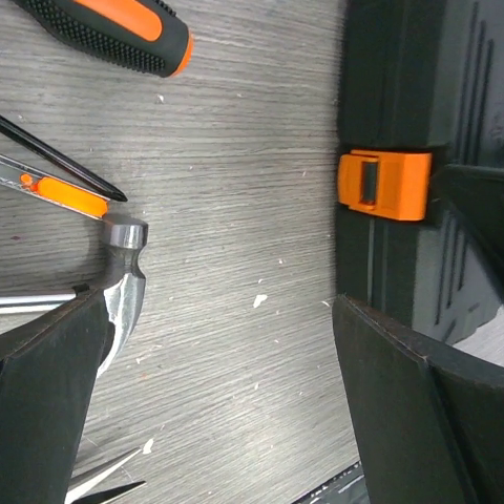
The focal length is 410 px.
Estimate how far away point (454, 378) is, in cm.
7.3
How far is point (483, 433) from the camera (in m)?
0.06
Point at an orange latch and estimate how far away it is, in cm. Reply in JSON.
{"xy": [382, 184], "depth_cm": 23.3}
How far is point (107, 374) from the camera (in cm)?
20.7
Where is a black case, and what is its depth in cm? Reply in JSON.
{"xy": [445, 78], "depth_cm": 20.5}
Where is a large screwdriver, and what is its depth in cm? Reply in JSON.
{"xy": [139, 36], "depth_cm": 14.8}
